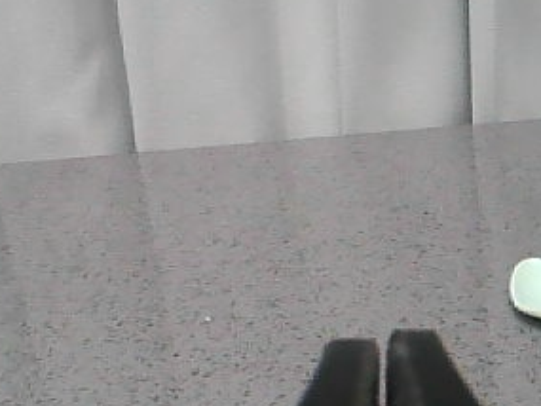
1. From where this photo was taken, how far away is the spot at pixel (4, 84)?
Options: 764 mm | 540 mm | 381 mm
764 mm
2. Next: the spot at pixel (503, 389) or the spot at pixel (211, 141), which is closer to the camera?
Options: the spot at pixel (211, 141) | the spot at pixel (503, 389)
the spot at pixel (503, 389)
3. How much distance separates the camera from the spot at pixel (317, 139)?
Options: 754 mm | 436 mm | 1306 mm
754 mm
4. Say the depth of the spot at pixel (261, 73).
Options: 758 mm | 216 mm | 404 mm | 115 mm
758 mm
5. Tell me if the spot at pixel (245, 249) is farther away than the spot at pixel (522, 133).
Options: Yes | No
No
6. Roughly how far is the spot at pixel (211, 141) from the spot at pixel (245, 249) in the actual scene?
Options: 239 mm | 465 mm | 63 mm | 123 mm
239 mm
